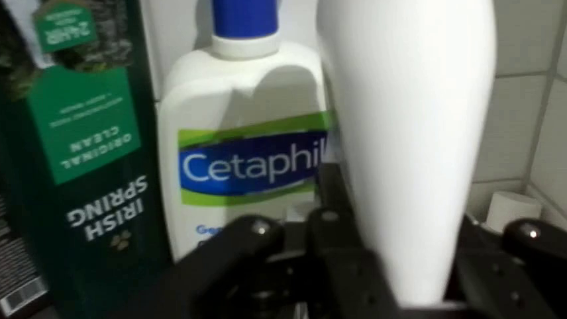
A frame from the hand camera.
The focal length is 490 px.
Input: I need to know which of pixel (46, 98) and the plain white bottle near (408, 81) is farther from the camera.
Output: pixel (46, 98)
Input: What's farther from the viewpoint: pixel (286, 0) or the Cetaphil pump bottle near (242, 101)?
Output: pixel (286, 0)
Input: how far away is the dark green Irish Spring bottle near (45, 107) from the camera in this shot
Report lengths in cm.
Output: ~20.0 centimeters
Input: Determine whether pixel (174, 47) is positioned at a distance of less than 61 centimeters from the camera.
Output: yep
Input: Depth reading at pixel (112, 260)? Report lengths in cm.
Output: ~25.4 centimeters
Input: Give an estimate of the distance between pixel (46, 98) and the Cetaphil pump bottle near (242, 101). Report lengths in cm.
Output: ~8.2 centimeters
